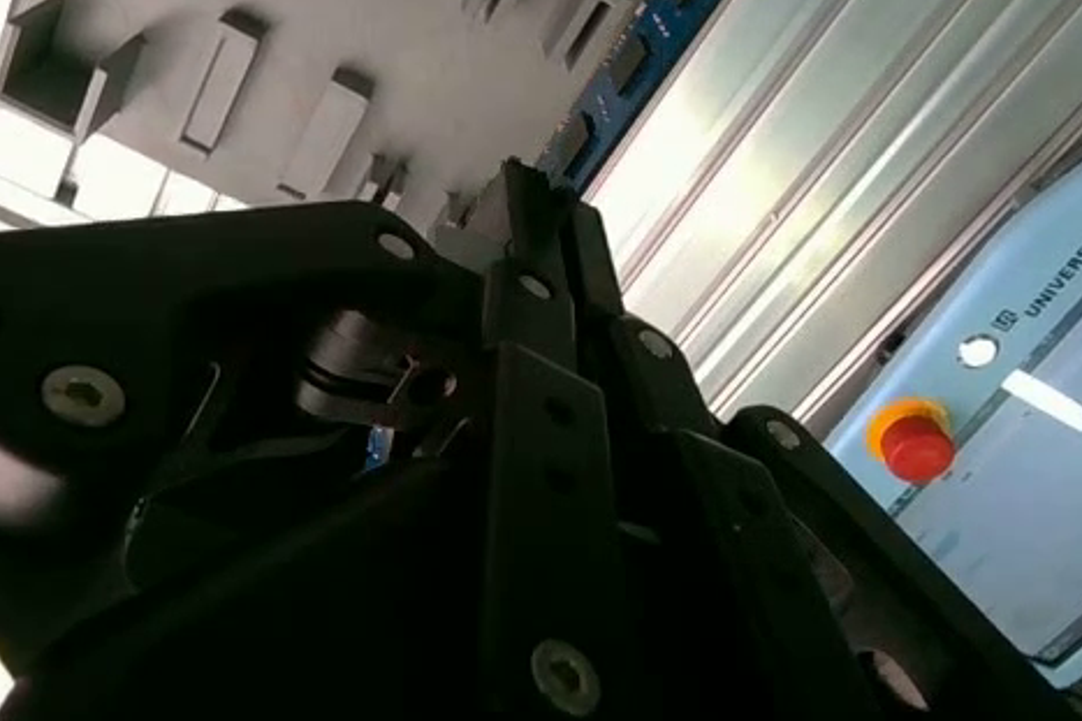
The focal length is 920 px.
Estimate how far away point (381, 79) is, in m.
0.37
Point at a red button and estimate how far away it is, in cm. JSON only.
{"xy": [918, 448], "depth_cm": 39.7}
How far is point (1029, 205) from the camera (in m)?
0.36
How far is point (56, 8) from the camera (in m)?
0.35
